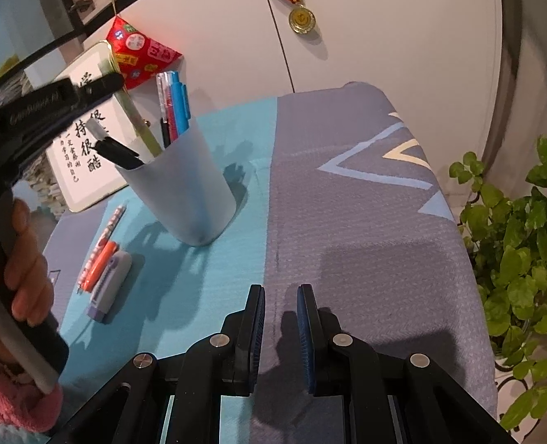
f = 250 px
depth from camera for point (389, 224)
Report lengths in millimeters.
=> 179 mm.
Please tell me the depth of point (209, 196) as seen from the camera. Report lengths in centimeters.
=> 19.8 cm.
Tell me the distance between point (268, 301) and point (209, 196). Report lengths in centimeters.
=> 9.4 cm.
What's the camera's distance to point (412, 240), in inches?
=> 6.5 in.
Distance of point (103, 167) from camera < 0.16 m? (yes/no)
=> No.
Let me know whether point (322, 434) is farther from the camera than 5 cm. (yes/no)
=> Yes.
